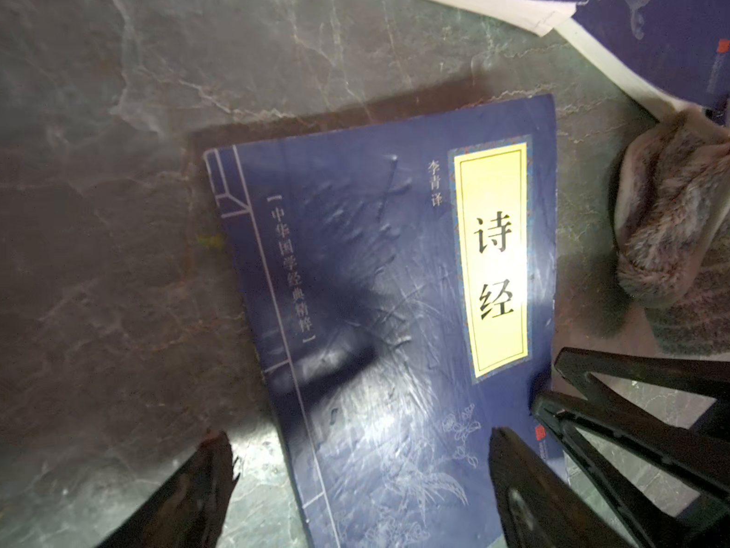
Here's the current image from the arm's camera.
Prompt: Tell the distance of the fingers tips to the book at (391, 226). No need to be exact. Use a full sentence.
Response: Right now, the book at (391, 226) is 7 centimetres from the gripper tips.

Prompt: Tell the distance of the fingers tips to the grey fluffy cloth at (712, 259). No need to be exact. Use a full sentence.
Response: Right now, the grey fluffy cloth at (712, 259) is 22 centimetres from the gripper tips.

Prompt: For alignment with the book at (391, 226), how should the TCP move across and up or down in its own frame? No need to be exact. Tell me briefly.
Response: Shift 1 centimetre to the right and 5 centimetres up.

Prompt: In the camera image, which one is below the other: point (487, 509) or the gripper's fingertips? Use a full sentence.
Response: In the camera image, point (487, 509) is below the gripper's fingertips.

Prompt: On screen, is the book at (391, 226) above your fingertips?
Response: Yes.

